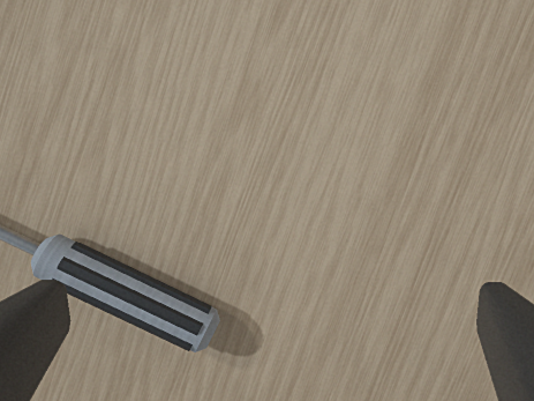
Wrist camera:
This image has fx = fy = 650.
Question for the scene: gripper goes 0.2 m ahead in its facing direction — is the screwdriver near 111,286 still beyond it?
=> No
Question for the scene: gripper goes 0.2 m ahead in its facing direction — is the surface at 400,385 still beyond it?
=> No
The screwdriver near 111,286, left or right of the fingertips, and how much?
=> Probably 6.8 cm to the left.
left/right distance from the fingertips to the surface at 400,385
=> 3.6 cm to the right to line up with the surface at 400,385.
